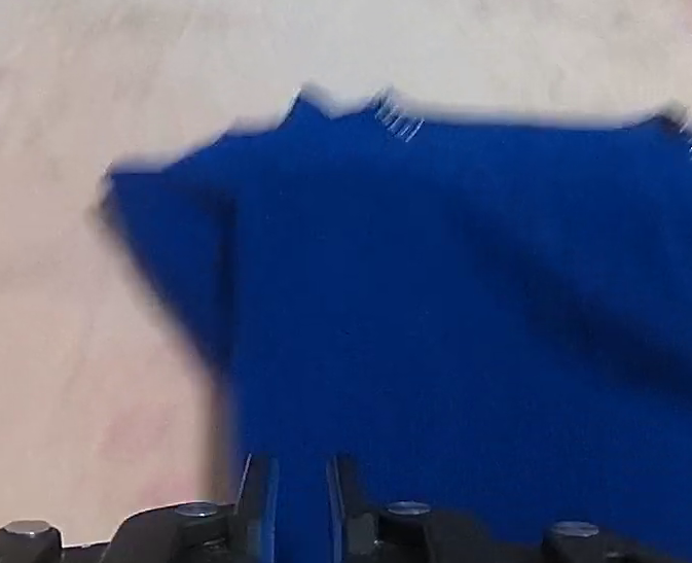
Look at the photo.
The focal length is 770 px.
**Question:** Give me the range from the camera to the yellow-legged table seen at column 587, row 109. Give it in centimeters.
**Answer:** This image doesn't seem to have a yellow-legged table in it.

**Question:** In this photo, does pixel column 90, row 237 lie less than 10cm from the point the shot was taken from?
**Answer:** no

**Question:** What depth would a depth sensor at the camera report for pixel column 262, row 431? Give it in centimeters.
**Answer:** Around 22.9cm.

**Question:** How far is pixel column 316, row 237 from the blue sweater seen at column 568, row 324? Give it in centimeters.
**Answer:** ~10.0cm

